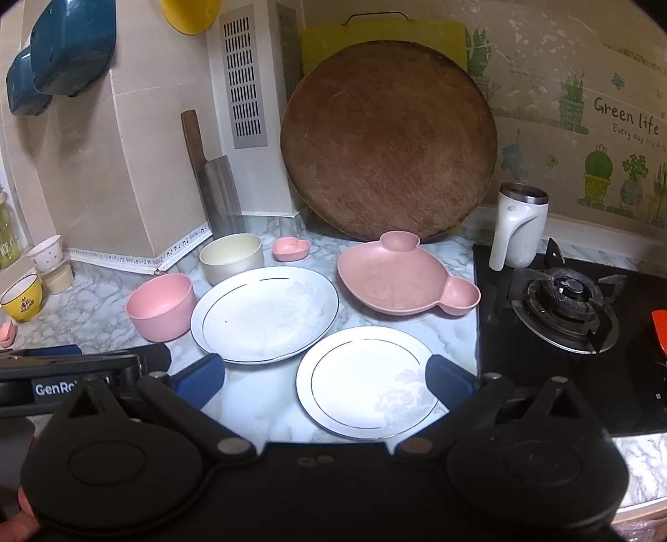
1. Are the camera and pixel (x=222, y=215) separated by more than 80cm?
no
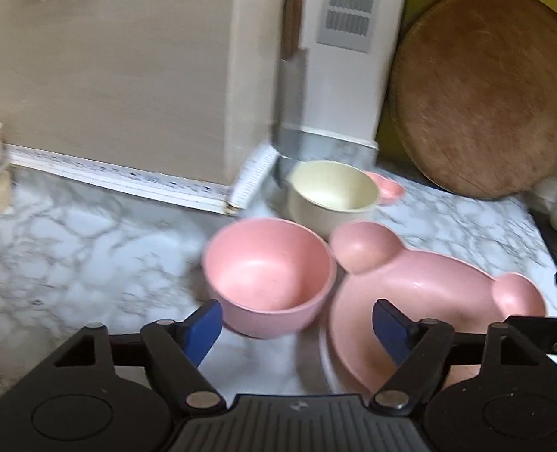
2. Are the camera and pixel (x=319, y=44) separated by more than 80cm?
no
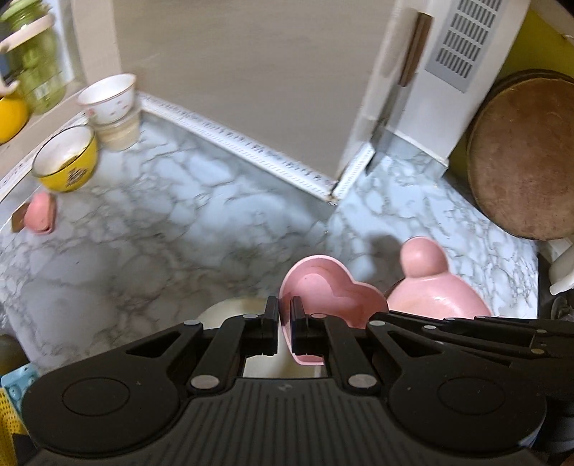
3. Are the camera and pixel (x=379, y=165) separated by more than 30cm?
yes
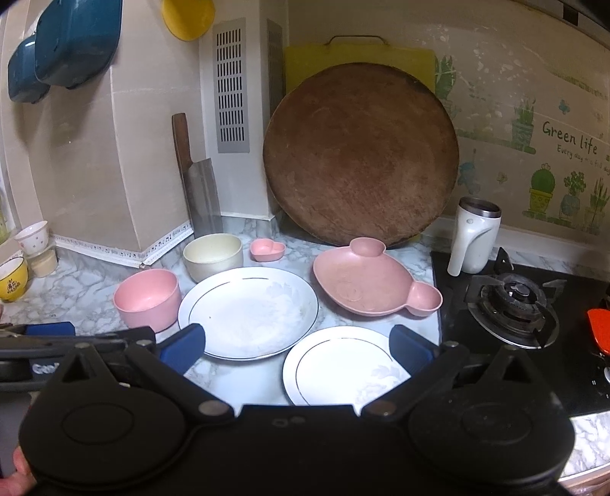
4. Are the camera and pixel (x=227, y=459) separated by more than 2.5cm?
yes
